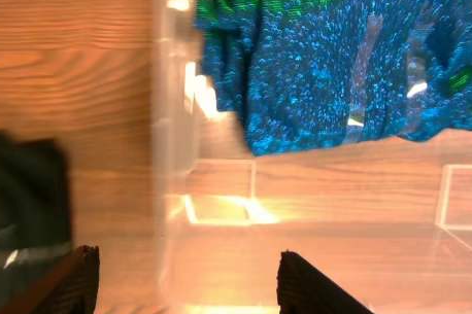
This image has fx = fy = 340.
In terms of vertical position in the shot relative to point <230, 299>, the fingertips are further up.
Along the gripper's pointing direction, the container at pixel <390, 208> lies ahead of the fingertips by 0.225 m.
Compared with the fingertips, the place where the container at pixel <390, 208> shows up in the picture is higher.
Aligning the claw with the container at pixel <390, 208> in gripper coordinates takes 0.220 m right and 0.148 m down.
